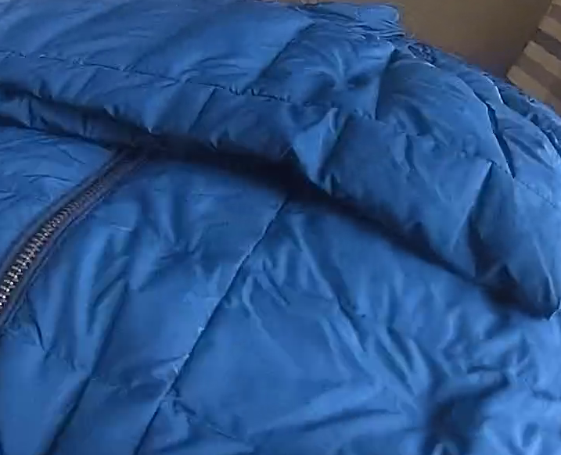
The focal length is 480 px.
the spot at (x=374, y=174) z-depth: 157 millimeters
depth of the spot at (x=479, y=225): 152 millimeters
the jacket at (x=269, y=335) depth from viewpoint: 126 millimeters
